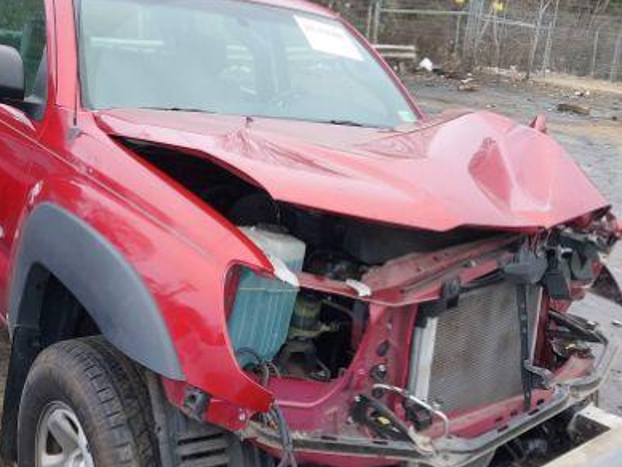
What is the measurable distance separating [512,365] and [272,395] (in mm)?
922

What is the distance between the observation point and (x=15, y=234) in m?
2.88

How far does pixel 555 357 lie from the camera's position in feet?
9.53

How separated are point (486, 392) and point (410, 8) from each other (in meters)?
23.3

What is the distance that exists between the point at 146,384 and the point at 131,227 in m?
0.43

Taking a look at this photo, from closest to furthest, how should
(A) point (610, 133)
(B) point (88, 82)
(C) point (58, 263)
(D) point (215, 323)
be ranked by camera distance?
(D) point (215, 323) < (C) point (58, 263) < (B) point (88, 82) < (A) point (610, 133)

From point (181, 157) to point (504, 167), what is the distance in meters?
1.00

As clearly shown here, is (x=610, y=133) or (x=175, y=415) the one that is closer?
(x=175, y=415)

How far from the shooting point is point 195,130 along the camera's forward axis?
263 centimetres

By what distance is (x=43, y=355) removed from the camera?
8.15 feet

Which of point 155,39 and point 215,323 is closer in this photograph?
point 215,323

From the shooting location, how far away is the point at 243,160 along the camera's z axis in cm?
226

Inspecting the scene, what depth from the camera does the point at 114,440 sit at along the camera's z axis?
2.16 m

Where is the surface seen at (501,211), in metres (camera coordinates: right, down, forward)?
(0.53, -0.06, 2.35)

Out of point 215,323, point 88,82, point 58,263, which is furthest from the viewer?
point 88,82

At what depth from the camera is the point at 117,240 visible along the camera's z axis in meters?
2.27

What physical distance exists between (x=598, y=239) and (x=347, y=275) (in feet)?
3.27

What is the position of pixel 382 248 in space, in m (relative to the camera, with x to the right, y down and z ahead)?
(0.20, 0.04, 2.35)

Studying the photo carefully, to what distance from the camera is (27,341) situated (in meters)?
2.77

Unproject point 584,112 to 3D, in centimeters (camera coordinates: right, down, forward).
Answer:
(540, -239, 1676)

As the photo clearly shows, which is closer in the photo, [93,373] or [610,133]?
[93,373]

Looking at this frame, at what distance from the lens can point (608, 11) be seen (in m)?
28.6

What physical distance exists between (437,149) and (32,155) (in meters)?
1.37
